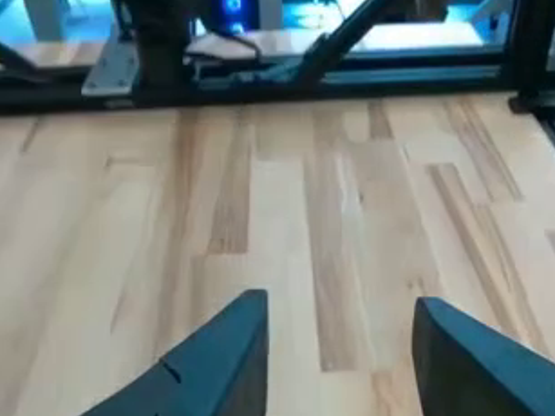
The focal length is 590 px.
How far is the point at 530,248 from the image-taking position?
420 mm

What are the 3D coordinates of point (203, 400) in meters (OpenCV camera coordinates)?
(-0.008, 0.021, 0.065)

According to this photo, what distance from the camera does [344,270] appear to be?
1.358ft

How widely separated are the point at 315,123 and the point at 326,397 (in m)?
0.303

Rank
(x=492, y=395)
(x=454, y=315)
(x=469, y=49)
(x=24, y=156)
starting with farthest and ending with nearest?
(x=469, y=49) → (x=24, y=156) → (x=454, y=315) → (x=492, y=395)

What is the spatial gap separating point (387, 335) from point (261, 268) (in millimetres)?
104

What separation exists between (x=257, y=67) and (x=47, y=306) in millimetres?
335

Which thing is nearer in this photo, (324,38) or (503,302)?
(503,302)

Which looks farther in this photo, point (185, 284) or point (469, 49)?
point (469, 49)

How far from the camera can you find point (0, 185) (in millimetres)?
516

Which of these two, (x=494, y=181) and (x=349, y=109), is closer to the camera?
(x=494, y=181)

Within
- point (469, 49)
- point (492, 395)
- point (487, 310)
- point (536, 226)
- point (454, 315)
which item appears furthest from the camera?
point (469, 49)

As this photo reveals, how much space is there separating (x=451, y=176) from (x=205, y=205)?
0.208m

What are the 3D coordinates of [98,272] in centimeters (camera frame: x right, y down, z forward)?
(-13.0, 4.7, 42.6)

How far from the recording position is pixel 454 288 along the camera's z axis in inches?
15.52

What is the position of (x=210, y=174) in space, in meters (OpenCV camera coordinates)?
(-0.058, -0.029, 0.512)

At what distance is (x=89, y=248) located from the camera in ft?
1.463

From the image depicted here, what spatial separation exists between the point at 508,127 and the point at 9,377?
46.2cm

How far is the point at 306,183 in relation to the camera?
19.50 inches

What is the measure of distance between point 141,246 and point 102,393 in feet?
0.419

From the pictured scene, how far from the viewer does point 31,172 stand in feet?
1.735

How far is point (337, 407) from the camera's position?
0.329m

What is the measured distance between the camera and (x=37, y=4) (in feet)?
7.029
